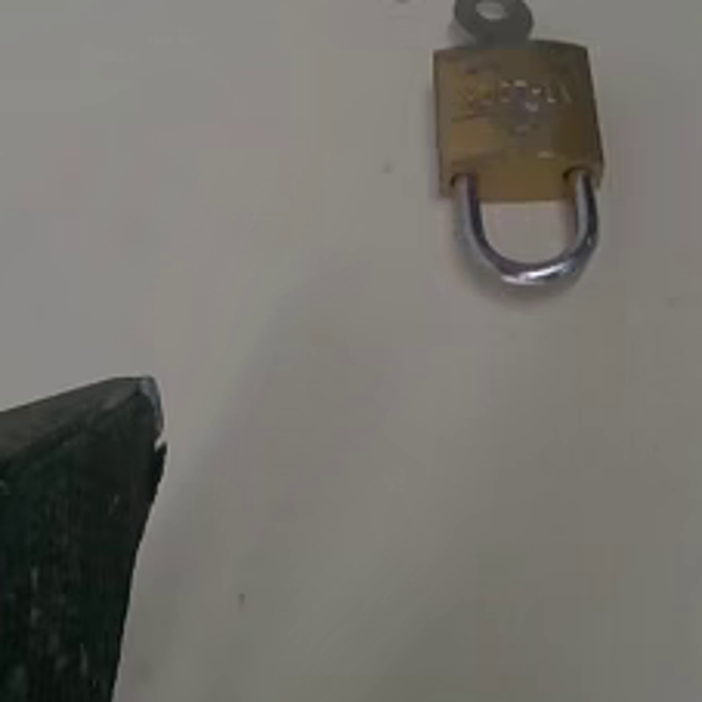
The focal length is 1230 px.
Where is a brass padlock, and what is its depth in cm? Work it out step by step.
Position in the image: (514, 94)
Endpoints: (437, 141), (597, 133)
Size in pixels = sqrt((597 - 437)**2 + (141 - 133)**2) = 160 px
True size ~ 2.2 cm
Distance from the camera = focal length * true size / size in pixels = 1230 * 2.2 / 160 = 16.9 cm
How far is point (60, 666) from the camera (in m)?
0.079
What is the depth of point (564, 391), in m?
0.153
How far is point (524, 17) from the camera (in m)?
0.187
